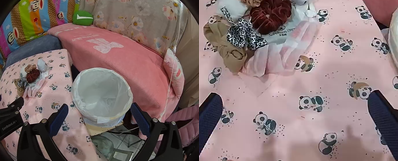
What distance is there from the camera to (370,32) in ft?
0.955

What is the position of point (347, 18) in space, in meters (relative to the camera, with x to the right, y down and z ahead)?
(0.093, -0.111, 0.306)

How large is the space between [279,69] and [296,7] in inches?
4.98

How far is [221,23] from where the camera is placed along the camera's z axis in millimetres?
284

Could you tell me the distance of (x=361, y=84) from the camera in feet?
0.851

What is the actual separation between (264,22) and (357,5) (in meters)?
0.188

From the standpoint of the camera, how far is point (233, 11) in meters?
0.294

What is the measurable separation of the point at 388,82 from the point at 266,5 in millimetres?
244

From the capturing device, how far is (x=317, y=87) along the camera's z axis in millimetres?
266

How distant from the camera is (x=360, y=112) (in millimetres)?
245

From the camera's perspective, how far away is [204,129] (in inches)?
3.53

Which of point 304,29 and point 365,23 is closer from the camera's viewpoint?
point 304,29

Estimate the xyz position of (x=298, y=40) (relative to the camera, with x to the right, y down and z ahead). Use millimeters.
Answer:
(0, -63, 278)

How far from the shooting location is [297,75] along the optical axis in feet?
0.901

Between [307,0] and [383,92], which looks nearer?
[383,92]

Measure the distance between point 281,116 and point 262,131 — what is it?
0.116ft

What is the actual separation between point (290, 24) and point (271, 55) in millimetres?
74

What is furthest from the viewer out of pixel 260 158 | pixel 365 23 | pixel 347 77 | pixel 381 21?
pixel 381 21

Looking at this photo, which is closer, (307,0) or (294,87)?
(294,87)

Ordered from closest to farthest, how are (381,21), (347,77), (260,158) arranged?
(260,158) < (347,77) < (381,21)

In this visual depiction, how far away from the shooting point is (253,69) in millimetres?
268

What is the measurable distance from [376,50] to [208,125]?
0.270m

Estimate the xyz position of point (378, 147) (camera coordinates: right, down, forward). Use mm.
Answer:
(111, 101, 223)
